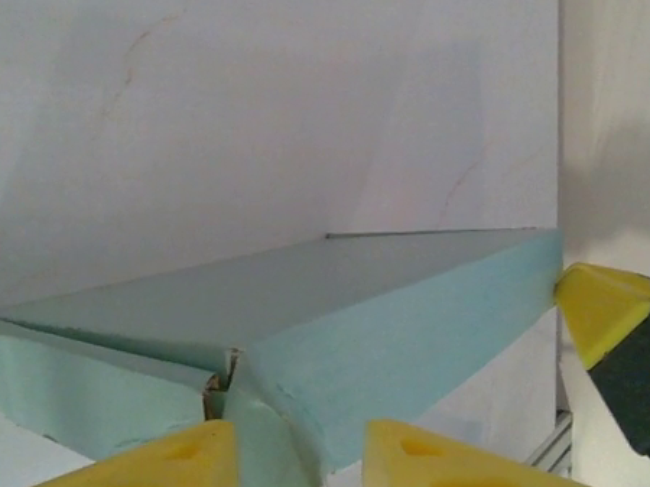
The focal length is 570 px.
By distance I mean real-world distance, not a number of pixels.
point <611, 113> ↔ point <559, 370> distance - 0.33 m
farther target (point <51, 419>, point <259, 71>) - Point <259, 71>
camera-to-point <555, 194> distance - 0.65 m
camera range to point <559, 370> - 0.75 m
